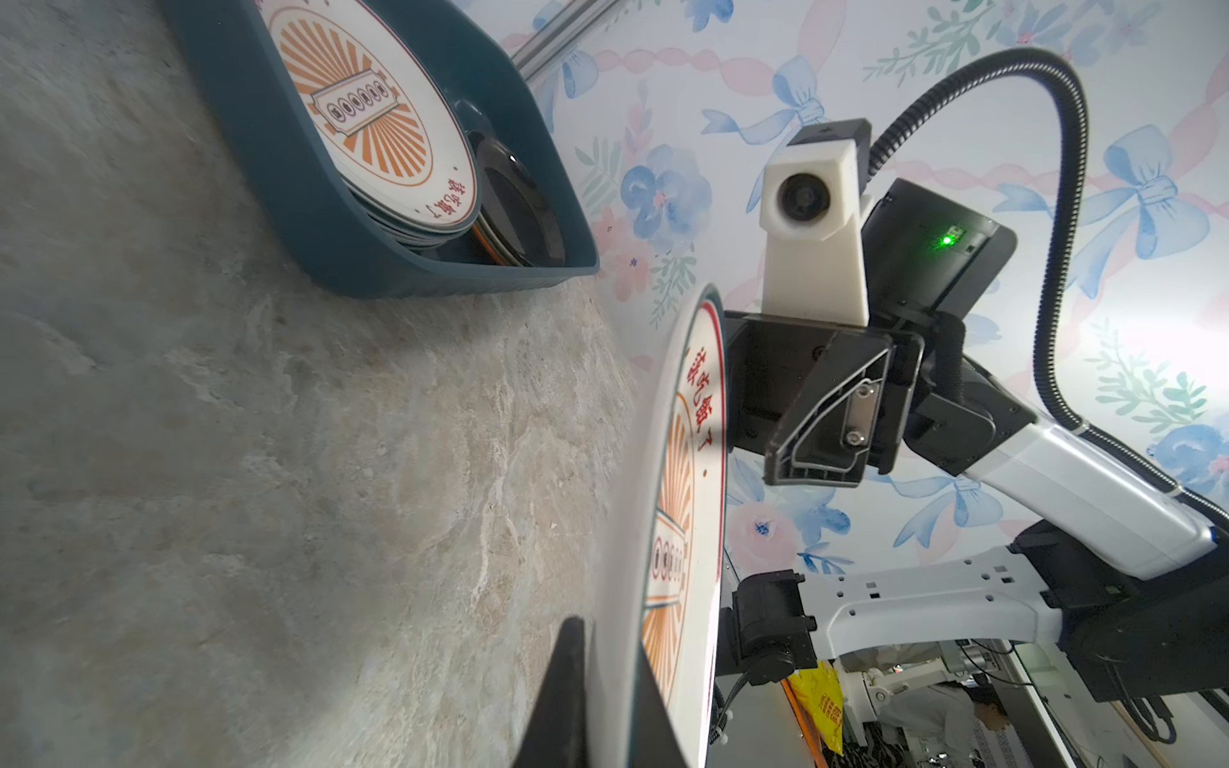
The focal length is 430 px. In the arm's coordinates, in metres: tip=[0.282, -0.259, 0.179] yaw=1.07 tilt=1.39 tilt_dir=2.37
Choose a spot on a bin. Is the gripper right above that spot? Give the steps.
Bin: pixel (313, 219)
Where the gripper would land: (235, 720)
Error right in the image ~ -0.087 m (measured parallel to the ground, though from here the point appears right of the landing spot)
Error up in the image ~ 0.178 m
Image right, in the arm's axes = (cos(yaw), sin(yaw)) = (cos(1.07), sin(1.07)) = (0.480, 0.877)
Image up, in the arm's axes = (-sin(yaw), cos(yaw)) = (-0.877, 0.480)
Move = error right * image right + error up * image up = -0.087 * (0.480, 0.877) + 0.178 * (-0.877, 0.480) = (-0.198, 0.009) m
Target = tip + move = (0.282, -0.259) + (-0.198, 0.009) = (0.084, -0.250) m
Length of the move = sqrt((-0.198)**2 + 0.009**2) = 0.198 m
Lined up (within 0.02 m)? 0.198 >= 0.02, so no
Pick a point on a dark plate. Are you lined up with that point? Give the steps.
Dark plate: pixel (513, 200)
Where the gripper would land: (235, 720)
Error right in the image ~ 0.020 m
Error up in the image ~ 0.428 m
Image right, in the arm's axes = (cos(yaw), sin(yaw)) = (cos(1.07), sin(1.07)) = (0.480, 0.877)
Image up, in the arm's axes = (-sin(yaw), cos(yaw)) = (-0.877, 0.480)
Move = error right * image right + error up * image up = 0.020 * (0.480, 0.877) + 0.428 * (-0.877, 0.480) = (-0.366, 0.223) m
Target = tip + move = (0.282, -0.259) + (-0.366, 0.223) = (-0.084, -0.036) m
Length of the move = sqrt((-0.366)**2 + 0.223**2) = 0.429 m
Lined up (within 0.02 m)? 0.429 >= 0.02, so no
